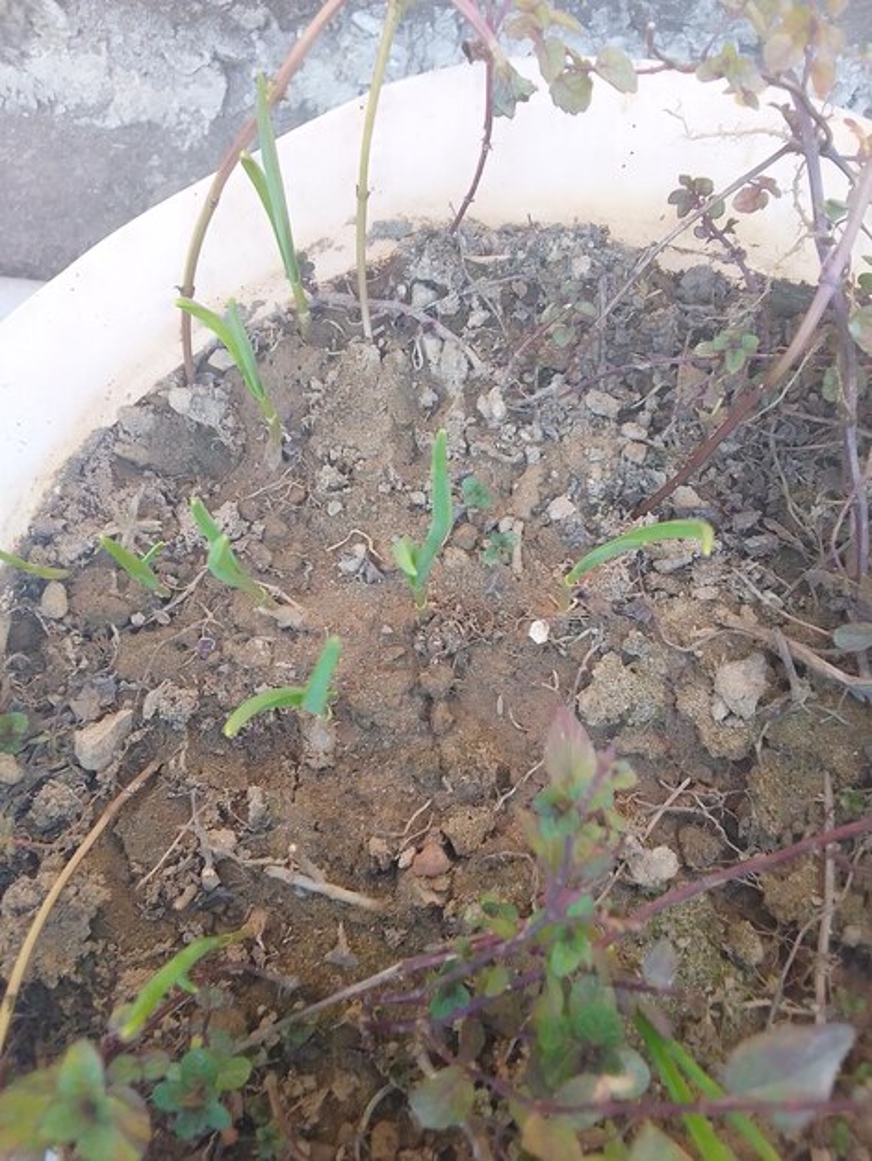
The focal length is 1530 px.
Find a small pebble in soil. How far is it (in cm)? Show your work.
Position in the image: (739, 687)
Endpoints: (718, 720), (761, 653)
Size in pixels = √((761 - 718)² + (720 - 653)²) = 80 px
Real size ≈ 2.0 cm
Distance = focal length × real size / size in pixels = 1530 × 2.0 / 80 = 38.2 cm
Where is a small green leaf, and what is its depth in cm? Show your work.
Position in the image: (642, 540)
Endpoints: (566, 574), (709, 525)
Size in pixels = √((709 - 566)² + (574 - 525)²) = 151 px
Real size ≈ 3.5 cm
Distance = focal length × real size / size in pixels = 1530 × 3.5 / 151 = 35.5 cm
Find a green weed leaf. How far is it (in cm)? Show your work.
Position in the image: (789, 1067)
Endpoints: (728, 1091), (854, 1039)
Size in pixels = √((854 - 728)² + (1091 - 1039)²) = 136 px
Real size ≈ 2.5 cm
Distance = focal length × real size / size in pixels = 1530 × 2.5 / 136 = 28.1 cm
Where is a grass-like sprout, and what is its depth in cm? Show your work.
Position in the image: (275, 199)
Endpoints: (258, 75), (303, 331)
Size in pixels = √((303 - 258)² + (331 - 75)²) = 260 px
Real size ≈ 6.7 cm
Distance = focal length × real size / size in pixels = 1530 × 6.7 / 260 = 39.4 cm
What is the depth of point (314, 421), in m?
0.443
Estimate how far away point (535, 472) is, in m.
0.433
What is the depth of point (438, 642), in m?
0.410
